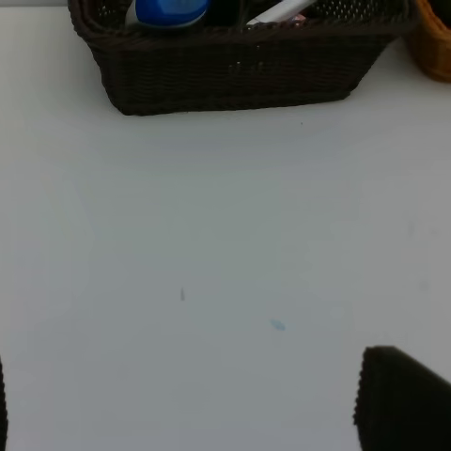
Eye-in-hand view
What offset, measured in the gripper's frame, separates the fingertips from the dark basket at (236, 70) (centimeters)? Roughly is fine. It needs 6 cm to the right, 1 cm up and 41 cm forward.
